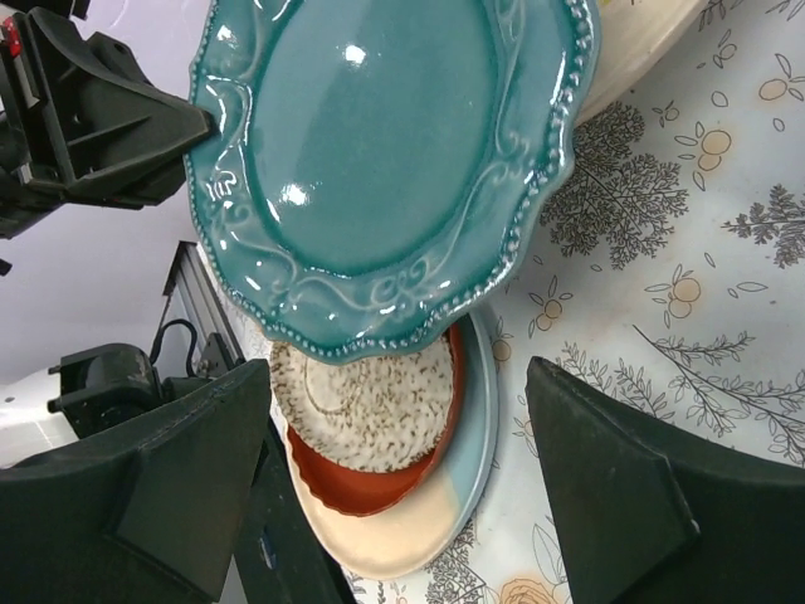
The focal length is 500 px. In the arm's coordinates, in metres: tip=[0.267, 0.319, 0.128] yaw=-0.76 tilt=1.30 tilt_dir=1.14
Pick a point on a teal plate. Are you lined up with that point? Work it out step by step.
Teal plate: at (375, 176)
Spot straight below the gripper: (590, 395)
Gap right in the image ≈ -0.030 m
Gap up in the image ≈ 0.084 m
Image right, in the arm's axes = (cos(yaw), sin(yaw)) = (cos(-0.76), sin(-0.76)) = (0.725, -0.689)
Image up, in the arm's axes = (-sin(yaw), cos(yaw)) = (0.689, 0.725)
Move = gap right × image right + gap up × image up = -0.030 × (0.725, -0.689) + 0.084 × (0.689, 0.725) = (0.036, 0.082) m
Goal = tip + move = (0.267, 0.319) + (0.036, 0.082) = (0.303, 0.401) m
Distance to move = √(0.036² + 0.082²) = 0.090 m
Lined up (within 0.02 m)? 0.090 ≥ 0.02, so no
